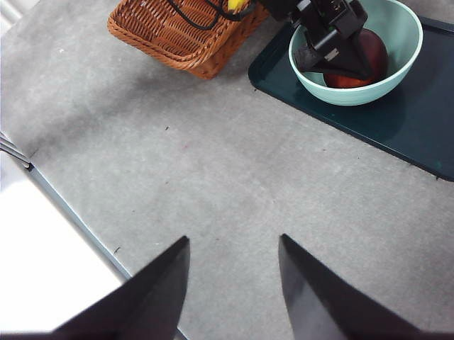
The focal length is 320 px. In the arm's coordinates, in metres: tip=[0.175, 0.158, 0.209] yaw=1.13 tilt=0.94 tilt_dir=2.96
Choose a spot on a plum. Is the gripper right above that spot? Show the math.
Plum: at (374, 52)
Going straight down, the gripper lands at: (304, 305)
Gap right in the picture ≈ 0.096 m
Gap up in the picture ≈ 0.207 m
Picture right, in the arm's axes = (cos(yaw), sin(yaw)) = (cos(1.13), sin(1.13)) = (0.427, 0.904)
Picture up, in the arm's axes = (-sin(yaw), cos(yaw)) = (-0.904, 0.427)
Move = gap right × picture right + gap up × picture up = 0.096 × (0.427, 0.904) + 0.207 × (-0.904, 0.427) = (-0.146, 0.175) m
New position = tip + move = (0.175, 0.158) + (-0.146, 0.175) = (0.029, 0.333) m
Distance to move = √((-0.146)² + 0.175²) = 0.228 m
Lined up (within 0.02 m)? 0.228 ≥ 0.02, so no
